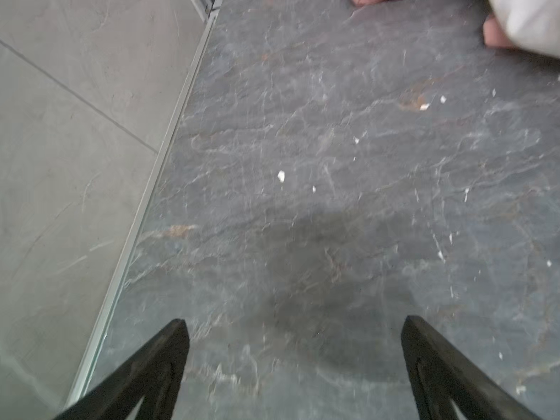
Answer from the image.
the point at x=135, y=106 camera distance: 13.3 inches
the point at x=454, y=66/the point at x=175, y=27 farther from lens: The point at x=175, y=27
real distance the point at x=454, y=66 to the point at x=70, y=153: 15.1 inches
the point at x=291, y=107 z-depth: 9.4 inches
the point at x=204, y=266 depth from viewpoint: 8.5 inches
